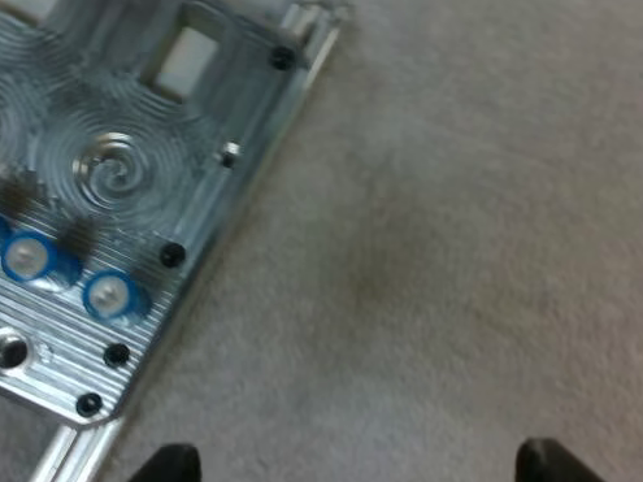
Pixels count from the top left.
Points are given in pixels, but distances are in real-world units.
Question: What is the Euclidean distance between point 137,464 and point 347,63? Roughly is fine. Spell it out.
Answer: Twenty-two centimetres.

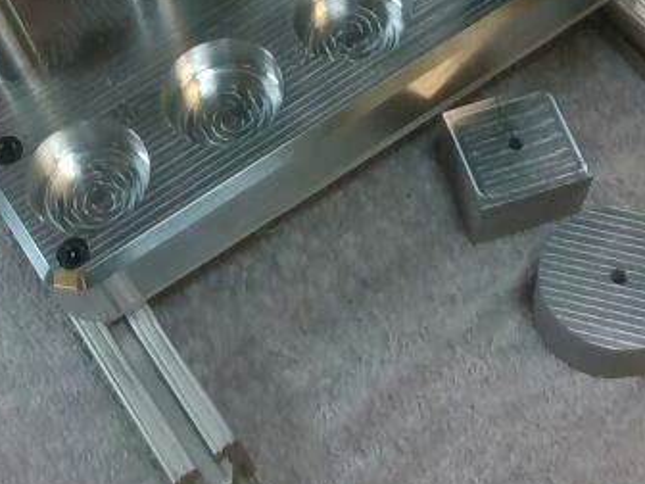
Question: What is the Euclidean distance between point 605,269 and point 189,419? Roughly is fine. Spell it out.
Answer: Fourteen centimetres.

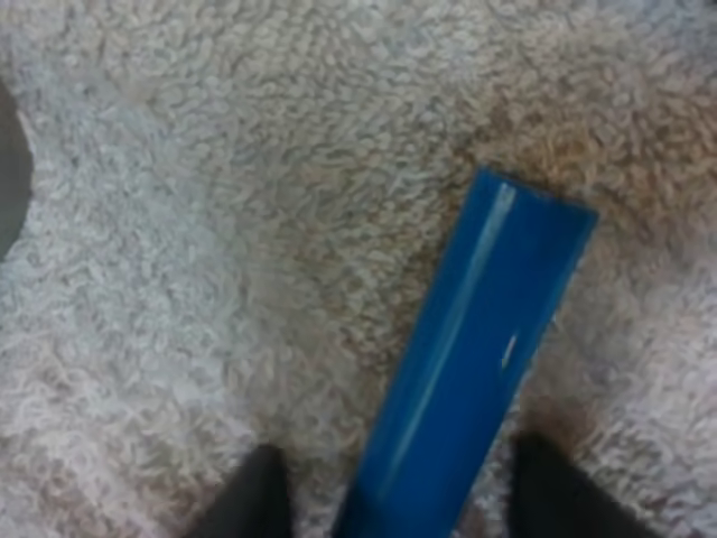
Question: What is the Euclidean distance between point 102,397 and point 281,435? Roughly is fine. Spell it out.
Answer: Three centimetres.

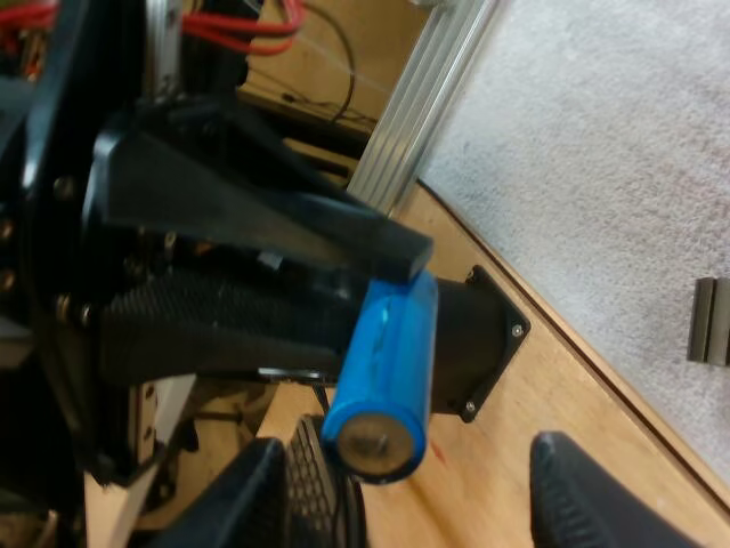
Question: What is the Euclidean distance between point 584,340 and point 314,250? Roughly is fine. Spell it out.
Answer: Thirty-one centimetres.

